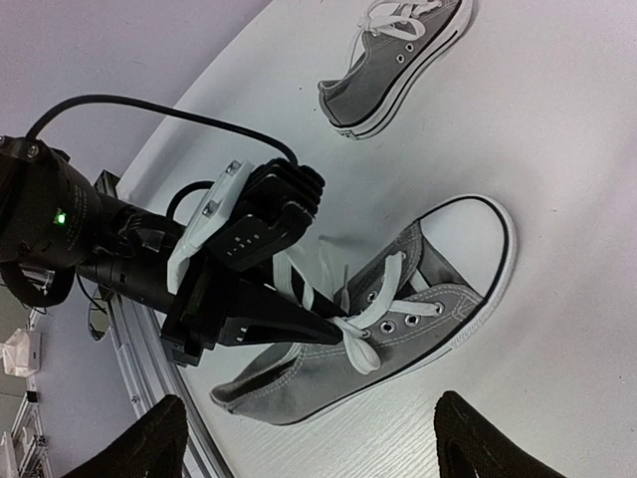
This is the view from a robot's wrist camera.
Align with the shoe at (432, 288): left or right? right
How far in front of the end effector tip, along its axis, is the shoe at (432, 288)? about 0.130 m
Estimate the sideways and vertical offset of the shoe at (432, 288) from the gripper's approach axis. right by 0.084 m, down by 0.046 m
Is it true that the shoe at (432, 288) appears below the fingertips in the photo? no
